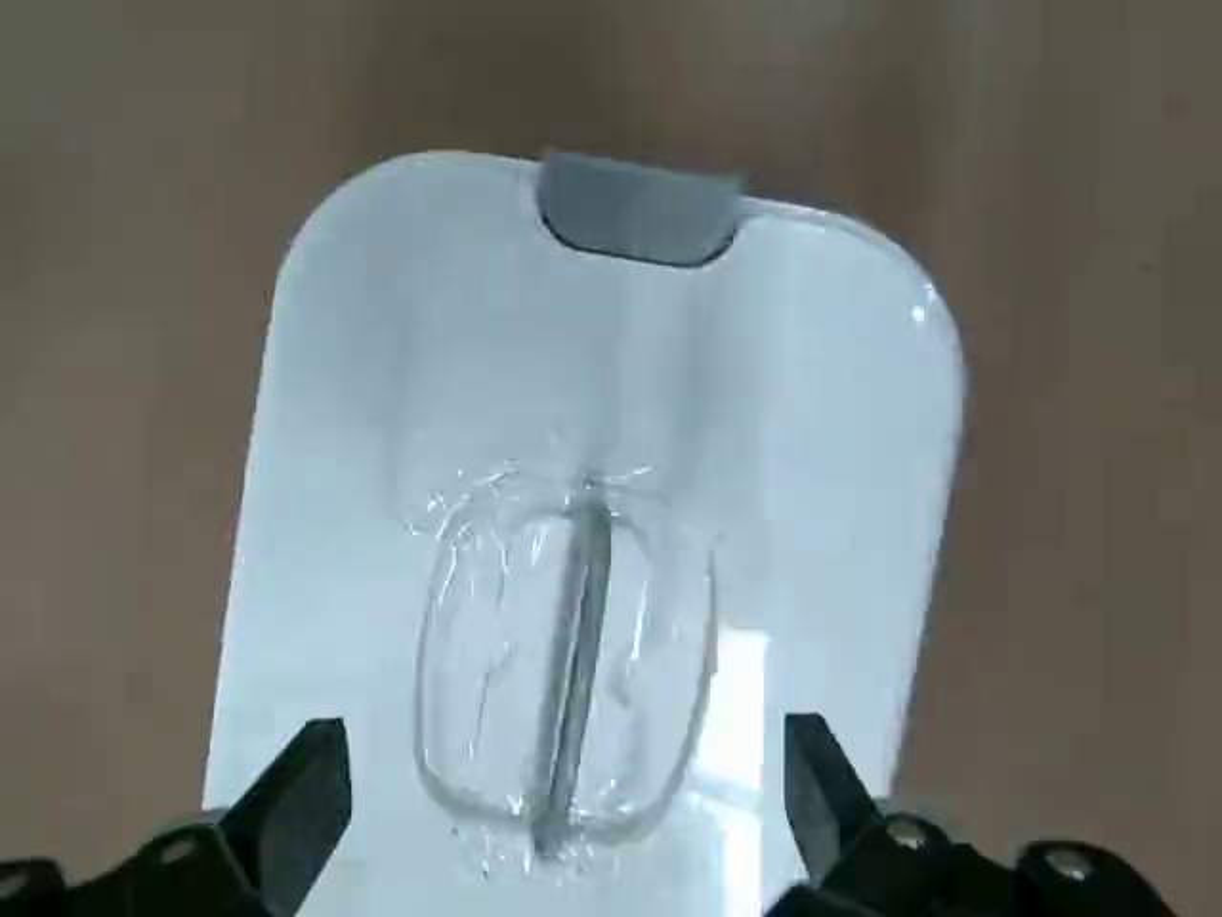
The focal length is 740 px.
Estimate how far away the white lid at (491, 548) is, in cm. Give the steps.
True size ~ 24.0 cm
Opposite edges: (240, 509), (923, 617)
Apparent size = sqrt((923 - 240)**2 + (617 - 509)**2) = 691 px
Depth = focal length * true size / apparent size = 740 * 24.0 / 691 = 25.7 cm
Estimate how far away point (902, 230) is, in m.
0.26
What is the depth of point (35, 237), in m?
0.30
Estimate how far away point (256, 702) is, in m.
0.26
